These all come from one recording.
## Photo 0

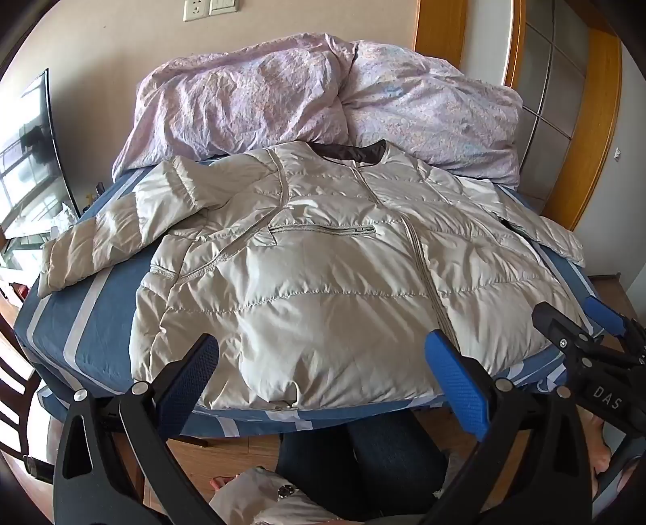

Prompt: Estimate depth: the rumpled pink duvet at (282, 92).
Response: 47 centimetres

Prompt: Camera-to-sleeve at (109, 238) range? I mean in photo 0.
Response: 26 centimetres

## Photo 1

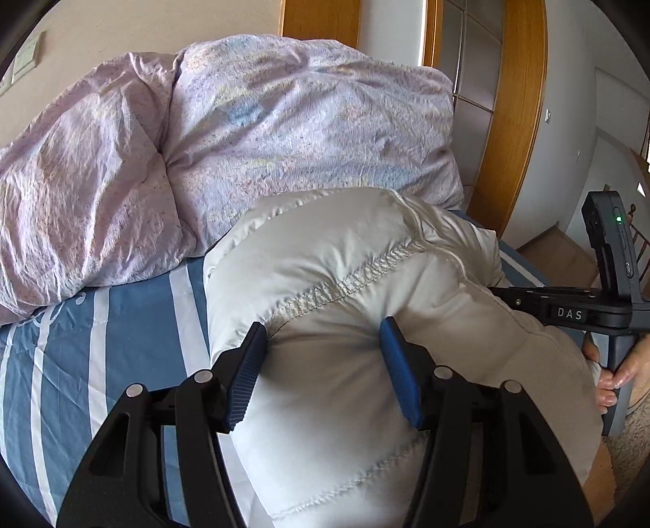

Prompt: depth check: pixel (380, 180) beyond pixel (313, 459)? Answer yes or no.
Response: Yes

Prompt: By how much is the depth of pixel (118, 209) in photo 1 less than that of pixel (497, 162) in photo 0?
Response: 33 centimetres

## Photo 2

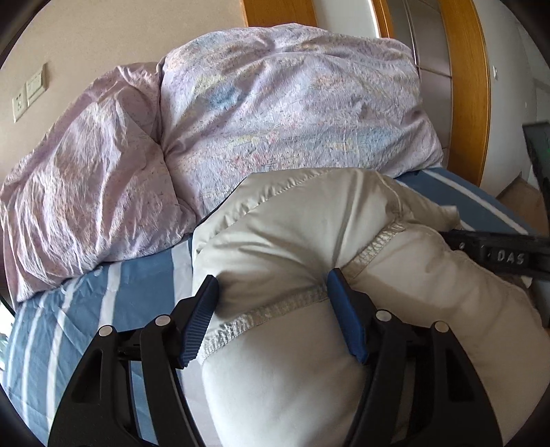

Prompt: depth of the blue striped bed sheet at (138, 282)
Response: 25 centimetres

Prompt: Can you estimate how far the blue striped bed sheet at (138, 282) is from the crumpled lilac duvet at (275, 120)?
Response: 31 centimetres

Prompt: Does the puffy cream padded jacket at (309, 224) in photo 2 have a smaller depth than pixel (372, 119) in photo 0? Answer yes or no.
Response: Yes

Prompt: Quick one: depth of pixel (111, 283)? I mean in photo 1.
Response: 25 centimetres

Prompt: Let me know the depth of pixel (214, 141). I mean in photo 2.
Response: 29 centimetres

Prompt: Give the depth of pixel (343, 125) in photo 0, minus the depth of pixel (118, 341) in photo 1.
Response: 32 centimetres

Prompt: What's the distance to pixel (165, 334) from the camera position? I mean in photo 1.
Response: 23 centimetres

